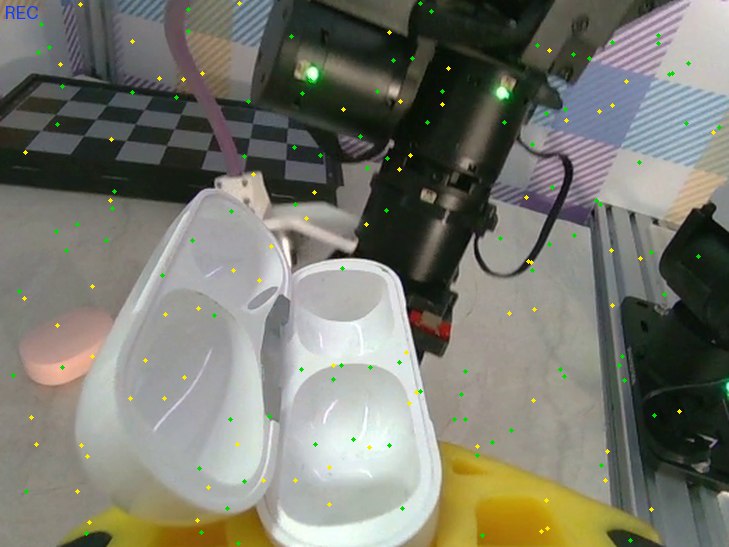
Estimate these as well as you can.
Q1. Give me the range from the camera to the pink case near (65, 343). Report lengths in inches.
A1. Approximately 13.6 in

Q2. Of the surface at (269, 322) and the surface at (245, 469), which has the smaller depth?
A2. The surface at (245, 469)

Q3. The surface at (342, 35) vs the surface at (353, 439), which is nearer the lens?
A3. The surface at (353, 439)

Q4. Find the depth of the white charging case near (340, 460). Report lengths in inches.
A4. Approximately 2.6 in

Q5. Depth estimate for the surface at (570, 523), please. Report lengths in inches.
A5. Approximately 2.5 in

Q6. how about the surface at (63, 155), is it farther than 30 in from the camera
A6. No

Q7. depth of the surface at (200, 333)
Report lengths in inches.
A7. Approximately 2.7 in

